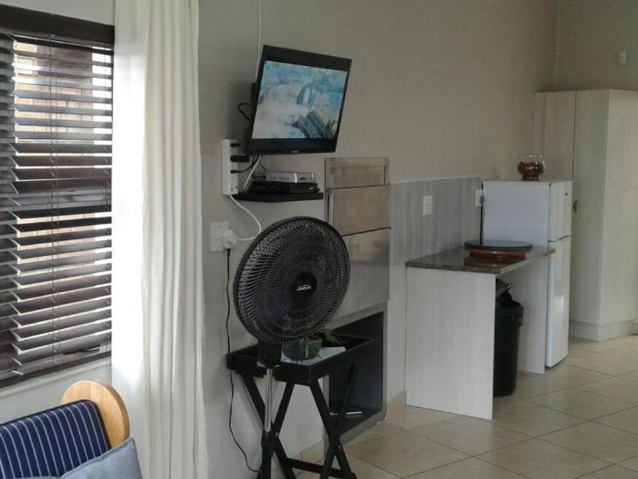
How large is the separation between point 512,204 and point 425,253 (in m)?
0.96

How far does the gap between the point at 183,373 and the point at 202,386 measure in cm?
23

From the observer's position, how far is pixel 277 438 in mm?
3515

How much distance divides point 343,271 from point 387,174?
4.65ft

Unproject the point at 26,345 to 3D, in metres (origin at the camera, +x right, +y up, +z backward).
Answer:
(-0.94, -0.34, -2.64)

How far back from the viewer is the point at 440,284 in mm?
4805

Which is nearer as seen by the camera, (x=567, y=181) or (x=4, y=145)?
(x=4, y=145)

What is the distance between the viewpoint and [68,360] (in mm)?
2786

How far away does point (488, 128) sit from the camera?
579cm

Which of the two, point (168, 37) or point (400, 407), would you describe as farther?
point (400, 407)

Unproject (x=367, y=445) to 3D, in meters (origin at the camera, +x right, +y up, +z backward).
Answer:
(0.26, -1.09, -4.31)

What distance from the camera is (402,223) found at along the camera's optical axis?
474 centimetres

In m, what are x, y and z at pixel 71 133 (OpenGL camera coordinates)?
(-0.83, 0.36, -2.75)

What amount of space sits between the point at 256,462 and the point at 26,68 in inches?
79.9

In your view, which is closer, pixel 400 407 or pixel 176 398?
pixel 176 398

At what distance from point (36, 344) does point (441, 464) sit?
221 cm

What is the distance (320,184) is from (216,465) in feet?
4.64

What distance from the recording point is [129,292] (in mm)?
2787

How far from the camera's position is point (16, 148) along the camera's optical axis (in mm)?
2572

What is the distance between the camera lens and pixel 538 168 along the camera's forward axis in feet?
18.9

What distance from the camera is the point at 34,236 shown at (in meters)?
2.64

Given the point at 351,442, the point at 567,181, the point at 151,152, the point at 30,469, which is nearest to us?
the point at 30,469

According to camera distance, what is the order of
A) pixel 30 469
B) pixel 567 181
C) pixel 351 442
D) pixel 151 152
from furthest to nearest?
pixel 567 181, pixel 351 442, pixel 151 152, pixel 30 469
